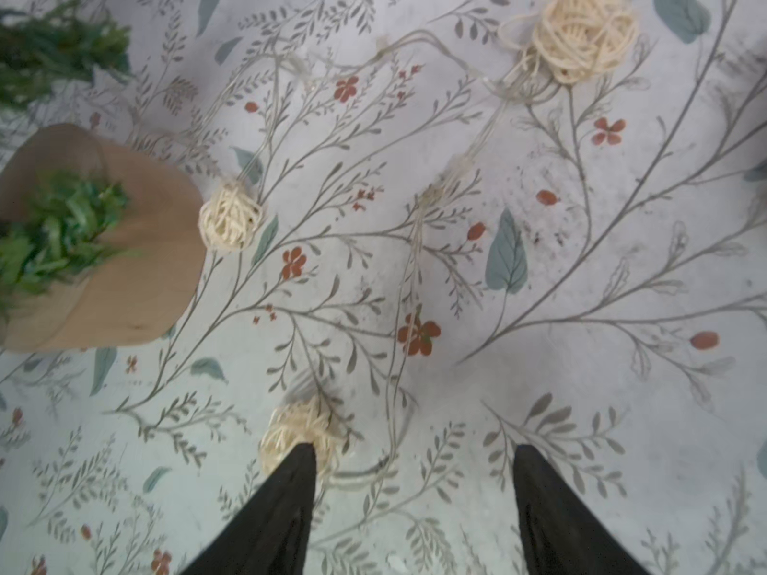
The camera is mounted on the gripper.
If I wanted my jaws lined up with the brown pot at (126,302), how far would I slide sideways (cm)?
left by 14.6 cm
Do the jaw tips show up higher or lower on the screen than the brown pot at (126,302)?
lower
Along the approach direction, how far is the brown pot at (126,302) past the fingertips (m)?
about 0.076 m
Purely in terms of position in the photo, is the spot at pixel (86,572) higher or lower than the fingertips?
lower
